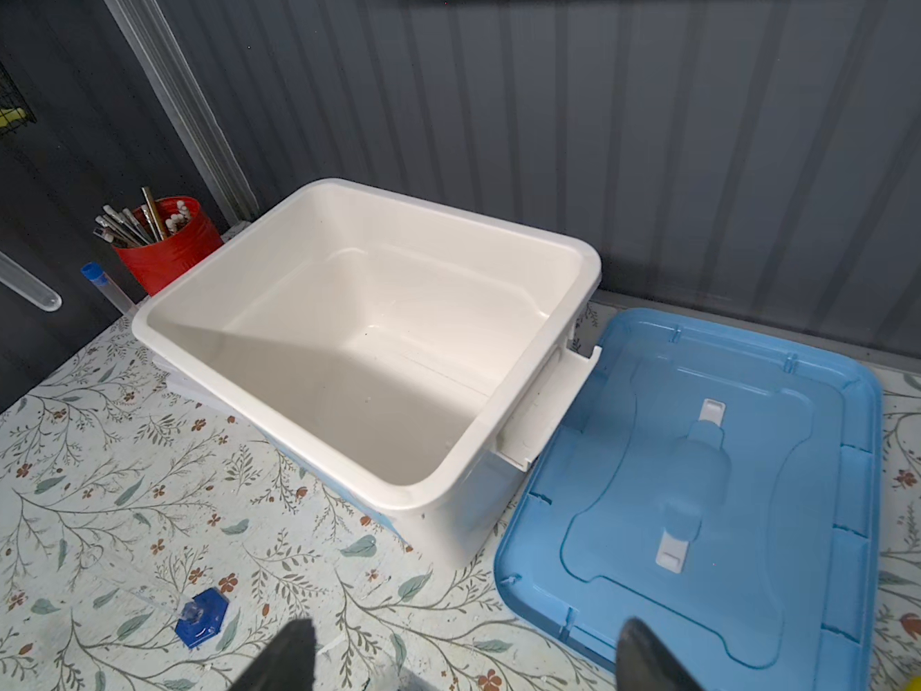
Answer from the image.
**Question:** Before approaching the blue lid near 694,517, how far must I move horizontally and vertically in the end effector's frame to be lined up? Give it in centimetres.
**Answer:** 19.0 cm to the right, 17.6 cm down.

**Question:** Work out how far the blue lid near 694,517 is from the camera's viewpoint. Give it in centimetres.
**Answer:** About 37.7 cm.

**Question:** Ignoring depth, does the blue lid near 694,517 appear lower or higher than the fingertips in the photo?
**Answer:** Higher.

